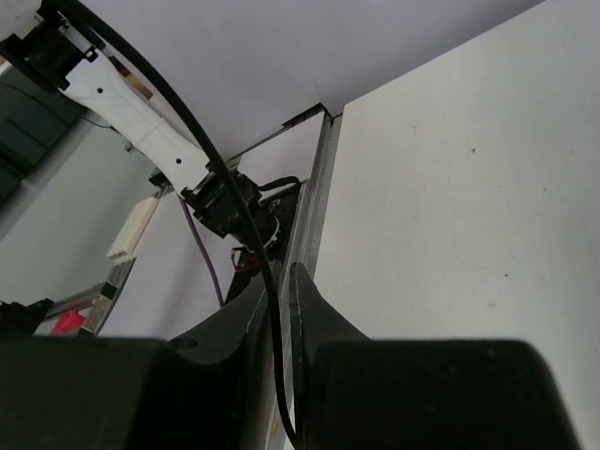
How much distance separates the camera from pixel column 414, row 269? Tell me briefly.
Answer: The camera sees pixel column 414, row 269 at a depth of 40.3 centimetres.
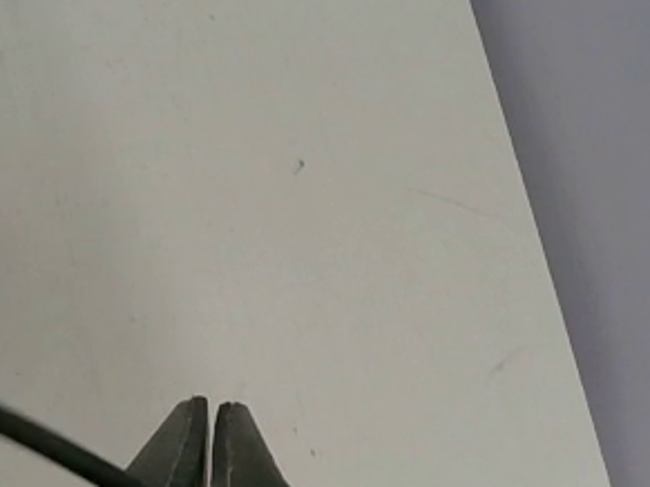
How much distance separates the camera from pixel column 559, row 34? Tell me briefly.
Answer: The camera sees pixel column 559, row 34 at a depth of 54.2 centimetres.
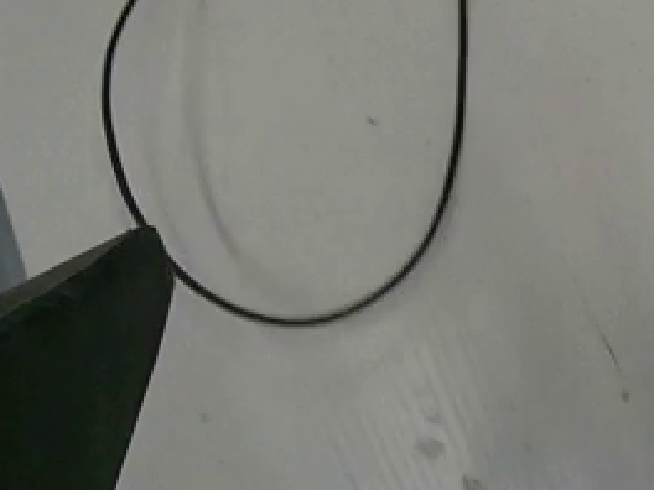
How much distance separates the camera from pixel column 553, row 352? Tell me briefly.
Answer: The camera sees pixel column 553, row 352 at a depth of 26.1 centimetres.
